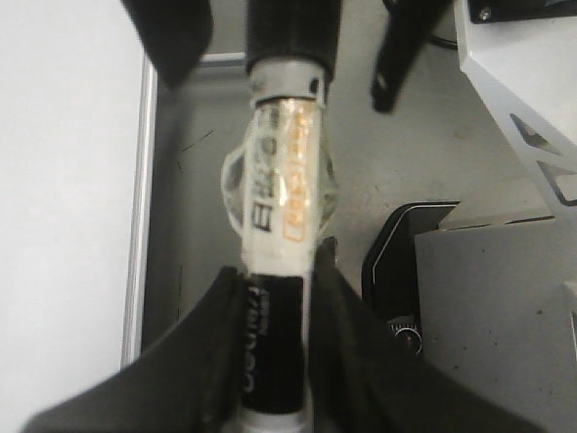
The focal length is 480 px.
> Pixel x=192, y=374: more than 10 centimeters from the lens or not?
nope
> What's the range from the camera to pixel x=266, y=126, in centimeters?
roughly 10.8 centimeters
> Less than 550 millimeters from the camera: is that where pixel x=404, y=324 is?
nope
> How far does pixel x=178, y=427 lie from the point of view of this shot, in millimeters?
roughly 56 millimeters
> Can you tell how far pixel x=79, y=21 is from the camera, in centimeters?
roughly 40.4 centimeters
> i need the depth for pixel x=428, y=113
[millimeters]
roughly 1121 millimeters
